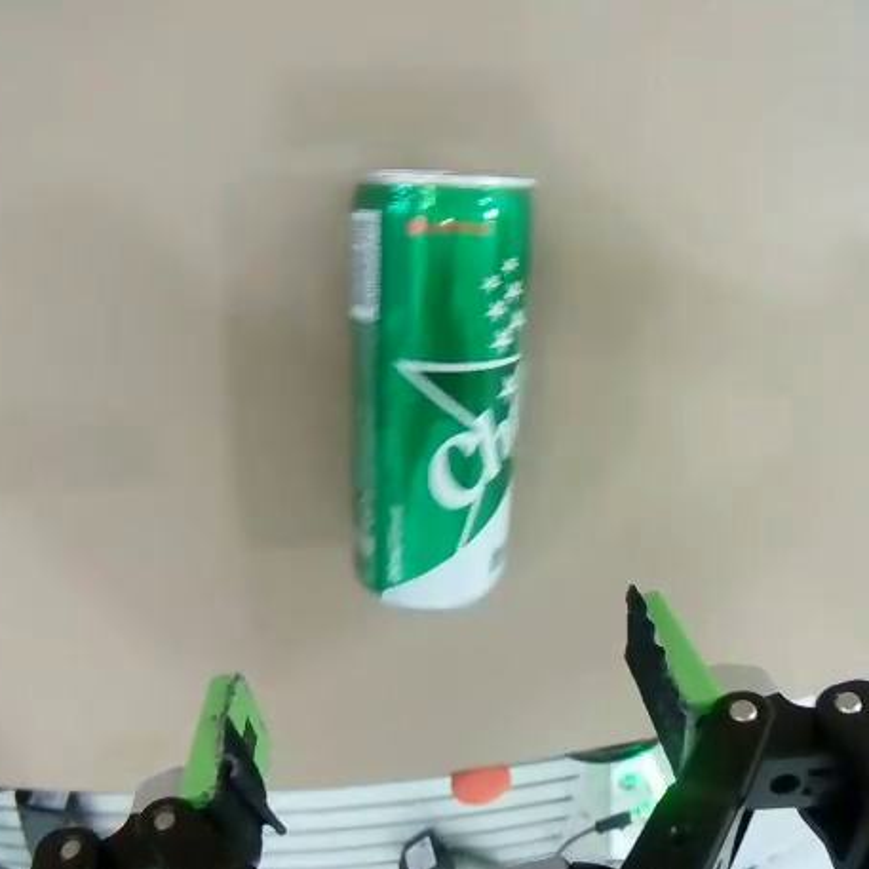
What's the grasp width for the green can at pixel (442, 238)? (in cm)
5.1

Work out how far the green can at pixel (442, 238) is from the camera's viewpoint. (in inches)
7.0

